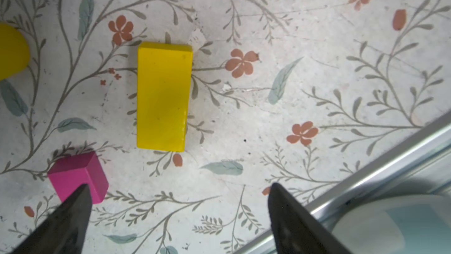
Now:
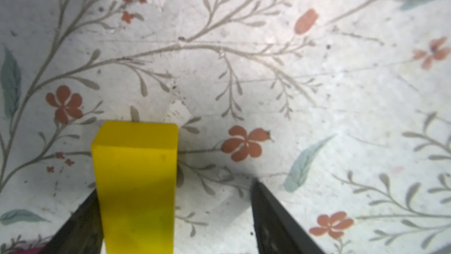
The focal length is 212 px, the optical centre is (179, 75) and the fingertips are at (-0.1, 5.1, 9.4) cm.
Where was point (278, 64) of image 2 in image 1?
[264, 3]
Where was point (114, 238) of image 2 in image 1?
[144, 125]
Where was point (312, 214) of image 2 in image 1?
[288, 124]
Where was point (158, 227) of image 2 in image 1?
[176, 114]
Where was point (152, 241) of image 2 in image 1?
[171, 127]
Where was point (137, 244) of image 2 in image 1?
[160, 130]
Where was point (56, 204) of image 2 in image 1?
[103, 113]
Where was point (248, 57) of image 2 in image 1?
out of view
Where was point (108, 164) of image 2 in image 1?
[147, 61]
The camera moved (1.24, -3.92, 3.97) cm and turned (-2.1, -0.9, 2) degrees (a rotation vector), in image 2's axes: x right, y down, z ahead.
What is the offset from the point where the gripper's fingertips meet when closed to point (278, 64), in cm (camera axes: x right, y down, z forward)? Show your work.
Match in image 1: (264, 3)
Lens distortion: small, but non-square pixels can throw off triangulation
Estimated depth ~ 7.6 cm
Right of the camera = (x - centre x) * depth / focal length = (278 - 179) * 7.6 / 212 = 3.5 cm
Down from the camera = (y - centre y) * depth / focal length = (64 - 75) * 7.6 / 212 = -0.4 cm
Offset = (right, down, depth) - fingertips = (3.5, -0.4, 7.6) - (-0.1, 5.1, 9.4) = (3.6, -5.5, -1.8) cm
Between the fingers? no
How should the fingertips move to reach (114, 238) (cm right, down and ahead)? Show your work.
Match in image 1: (144, 125)
Lens distortion: small
Corrected for the turn = (144, 125) rotated by (2.1, 0.9, -2) degrees = (149, 118)
Shift in y = 118 - 238 = -120 px
Pixels from centre = 118 - 75 = 43 px
Depth = (focal length * move down - pixels from centre * move ahead) / shift = (212 * (-3.92) - 43 * 3.97) / (-120) = (-831.04 - 170.71) / (-120) = -1001.75 / (-120) = 8.3 cm
Right of the camera ~ -2.5 cm
Down from the camera ~ 6.0 cm
Offset = (right, down, depth) - fingertips = (-2.5, 6.0, 8.3) - (-0.1, 5.1, 9.4) = (-2.4, 0.9, -1.1) cm
Between the fingers? maybe
